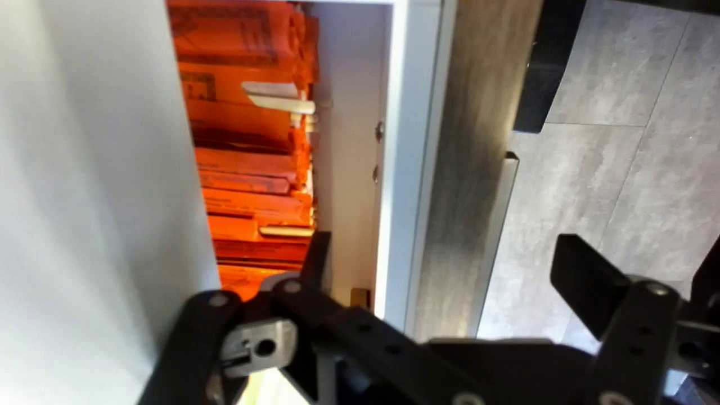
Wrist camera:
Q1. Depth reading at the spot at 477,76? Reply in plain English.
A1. From the lens, the spot at 477,76 is about 4in away.

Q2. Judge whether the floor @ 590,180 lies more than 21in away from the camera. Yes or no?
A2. yes

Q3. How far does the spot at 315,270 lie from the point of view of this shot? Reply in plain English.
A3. Looking through the camera, the spot at 315,270 is about 5in away.

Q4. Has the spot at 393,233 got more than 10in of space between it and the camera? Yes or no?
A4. no

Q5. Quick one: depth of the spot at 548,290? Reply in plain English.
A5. By my estimate, the spot at 548,290 is 48in from the camera.

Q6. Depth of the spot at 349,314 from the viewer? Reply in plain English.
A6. The spot at 349,314 lies at roughly 4in from the camera.

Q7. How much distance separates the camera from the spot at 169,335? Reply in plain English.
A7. In this image, the depth of the spot at 169,335 is roughly 4in.

